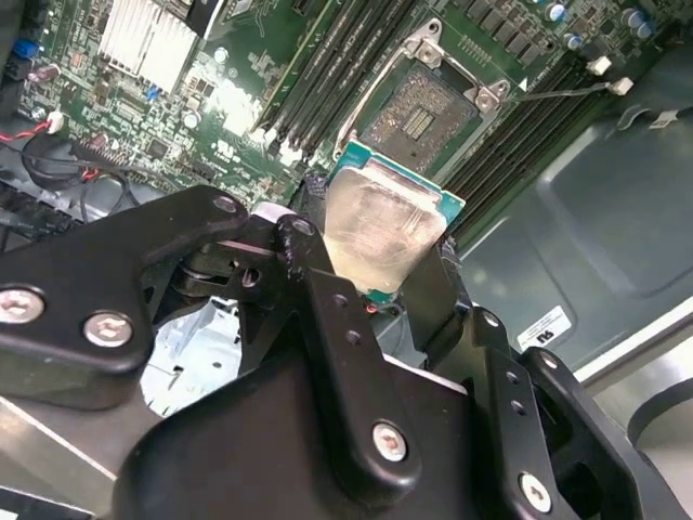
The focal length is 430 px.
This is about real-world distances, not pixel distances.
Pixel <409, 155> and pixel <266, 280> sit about 0.199 m from each other.
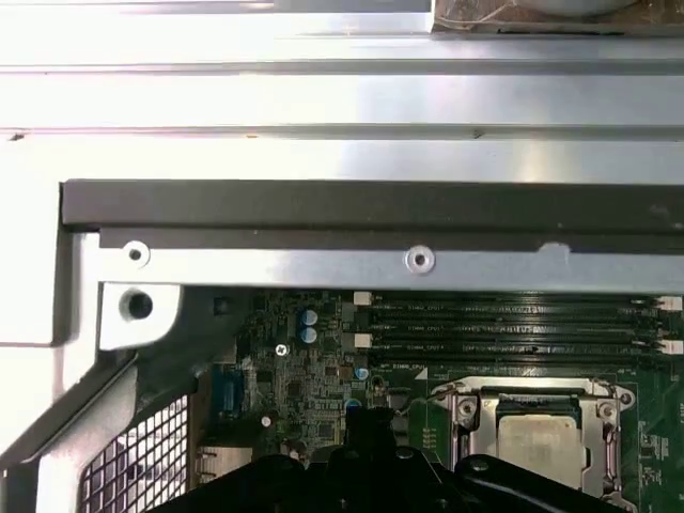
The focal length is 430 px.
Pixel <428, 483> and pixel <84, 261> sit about 0.086 m from each other.
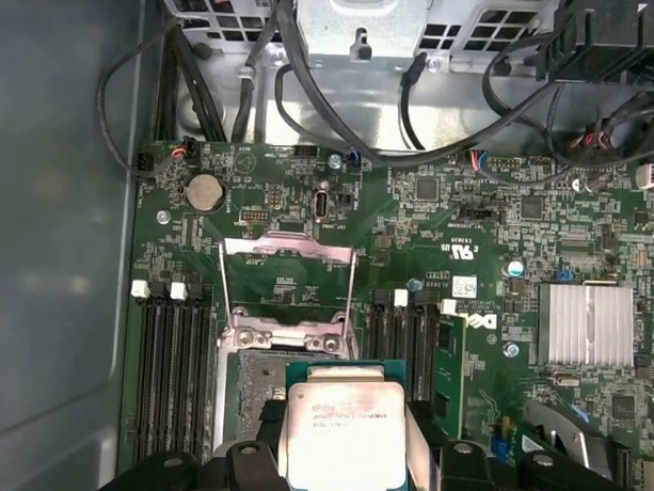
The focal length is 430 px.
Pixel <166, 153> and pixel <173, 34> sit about 0.068 m from each other.
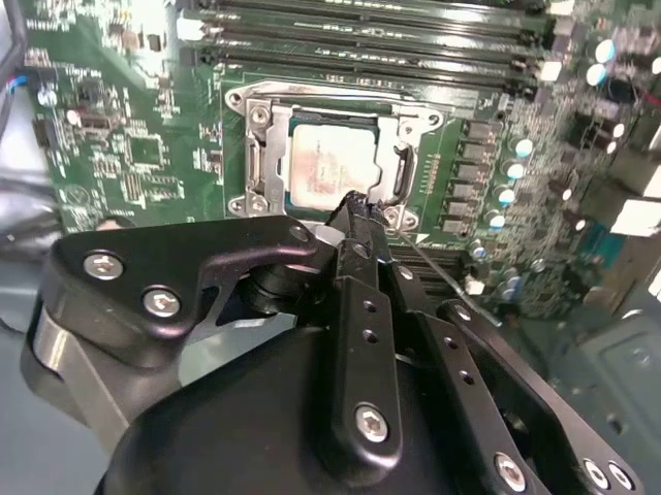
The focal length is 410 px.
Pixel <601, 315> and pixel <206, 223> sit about 0.228 m from each other.
